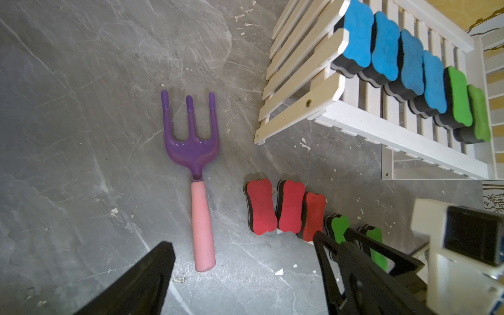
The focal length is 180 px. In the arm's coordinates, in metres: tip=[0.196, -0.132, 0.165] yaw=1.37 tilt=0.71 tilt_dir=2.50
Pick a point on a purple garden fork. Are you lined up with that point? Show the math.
Purple garden fork: pixel (200, 218)
Spot straight below the gripper: (213, 210)
Offset right in the picture ≈ -0.019 m
Offset up in the picture ≈ -0.005 m
Picture right, in the arm's axes = (cos(yaw), sin(yaw)) = (cos(1.37), sin(1.37)) = (0.199, 0.980)
Picture up, in the arm's axes = (-sin(yaw), cos(yaw)) = (-0.980, 0.199)
Move = offset right × picture right + offset up × picture up = -0.019 × (0.199, 0.980) + (-0.005) × (-0.980, 0.199) = (0.001, -0.020) m
Target = tip + move = (0.196, -0.132) + (0.001, -0.020) = (0.197, -0.152) m
Distance to move = √(0.001² + (-0.020)²) = 0.02002 m
Lined up (within 0.02 m)? 0.02002 ≥ 0.02, so no
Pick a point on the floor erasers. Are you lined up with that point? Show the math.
Floor erasers: pixel (290, 206)
Spot straight below the gripper: (213, 210)
Offset right in the picture ≈ 0.111 m
Offset up in the picture ≈ 0.002 m
Picture right, in the arm's axes = (cos(yaw), sin(yaw)) = (cos(1.37), sin(1.37)) = (0.199, 0.980)
Picture up, in the arm's axes = (-sin(yaw), cos(yaw)) = (-0.980, 0.199)
Move = offset right × picture right + offset up × picture up = 0.111 × (0.199, 0.980) + 0.002 × (-0.980, 0.199) = (0.020, 0.109) m
Target = tip + move = (0.196, -0.132) + (0.020, 0.109) = (0.216, -0.023) m
Distance to move = √(0.020² + 0.109²) = 0.111 m
Lined up (within 0.02 m)? 0.111 ≥ 0.02, so no
